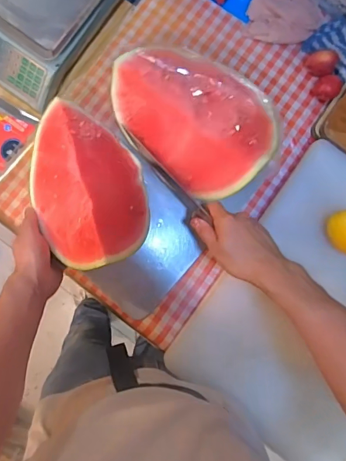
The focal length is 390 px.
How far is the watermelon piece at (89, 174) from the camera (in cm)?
55.6
